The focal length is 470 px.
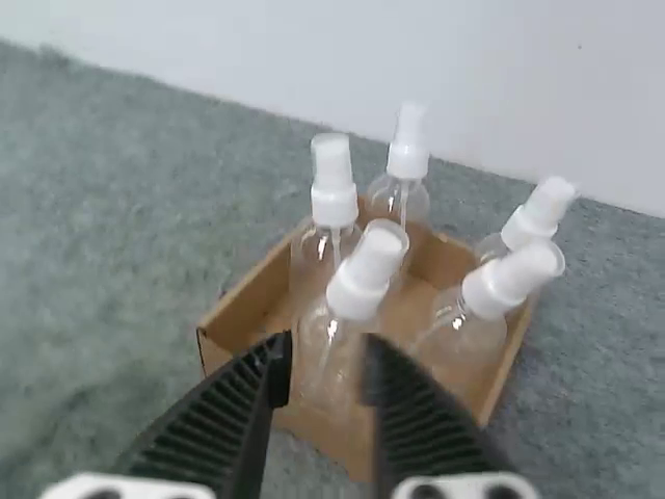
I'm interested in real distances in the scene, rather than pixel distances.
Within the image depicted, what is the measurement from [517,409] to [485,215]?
186 mm

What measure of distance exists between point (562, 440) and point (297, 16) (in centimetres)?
40.4

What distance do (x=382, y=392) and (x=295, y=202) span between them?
317 mm

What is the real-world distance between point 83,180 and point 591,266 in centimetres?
43.6

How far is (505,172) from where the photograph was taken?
0.49m

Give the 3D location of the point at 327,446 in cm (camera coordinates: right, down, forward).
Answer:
(-0.8, 11.0, 26.3)

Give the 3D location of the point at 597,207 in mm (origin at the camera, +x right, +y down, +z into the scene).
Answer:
(249, -42, 458)

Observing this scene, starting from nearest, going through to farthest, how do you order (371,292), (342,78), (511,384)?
(371,292)
(511,384)
(342,78)

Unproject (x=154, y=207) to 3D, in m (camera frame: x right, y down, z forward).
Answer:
(-0.154, -0.035, 0.385)

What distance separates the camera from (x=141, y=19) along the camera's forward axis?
0.48m

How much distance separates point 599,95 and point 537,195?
233 millimetres

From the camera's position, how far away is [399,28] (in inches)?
16.46

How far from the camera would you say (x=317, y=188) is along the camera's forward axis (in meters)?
0.24

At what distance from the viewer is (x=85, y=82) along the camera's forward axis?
0.50 metres

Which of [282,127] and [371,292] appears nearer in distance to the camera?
[371,292]

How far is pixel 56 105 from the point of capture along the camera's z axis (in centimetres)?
46.3

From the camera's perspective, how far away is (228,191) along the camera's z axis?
16.10 inches

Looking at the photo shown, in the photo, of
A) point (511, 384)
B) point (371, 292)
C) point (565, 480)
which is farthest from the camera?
point (511, 384)

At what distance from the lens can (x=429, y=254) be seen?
1.152 feet

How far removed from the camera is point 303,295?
0.29 meters

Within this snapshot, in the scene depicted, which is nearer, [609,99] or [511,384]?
[511,384]

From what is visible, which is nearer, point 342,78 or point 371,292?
point 371,292

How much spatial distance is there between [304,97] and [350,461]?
36.3 cm
